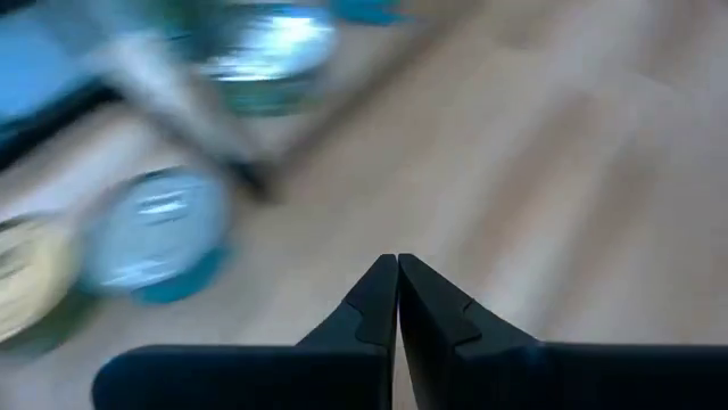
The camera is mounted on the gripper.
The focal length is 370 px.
> Please give distance of the surface at x=115, y=297 from the surface at x=276, y=292. Round it. Tell me briefly.
~11 centimeters
> Check which of the surface at x=281, y=171 and the surface at x=276, y=292 is farther from the camera. Tell me briefly.
The more distant is the surface at x=281, y=171.
> The surface at x=299, y=194 or the silver tin near x=154, y=228: which one is farther away from the camera? Tell me briefly.
I'd go with the surface at x=299, y=194.
> Say which is more distant from the camera: the surface at x=246, y=60 or the surface at x=115, y=297. Tell me briefly.
the surface at x=246, y=60
> Can you tell me whether the surface at x=555, y=97 or the surface at x=170, y=294 is closer to the camera? Tell me briefly.
The surface at x=170, y=294 is closer to the camera.
> Not the pixel distance, the real one: how far is the gold tin near x=23, y=284 from the silver tin near x=154, y=228? Round it. Tell me briefly.
Straight line: 8 centimeters.
> Between the surface at x=246, y=60 and the surface at x=170, y=294, how far is it? Round it. Tell me briefly.
~18 centimeters
> Work out how far the gold tin near x=23, y=284 is from the camera's viewpoint. Round it. Tell me briefly.
Estimated at 21 centimeters.
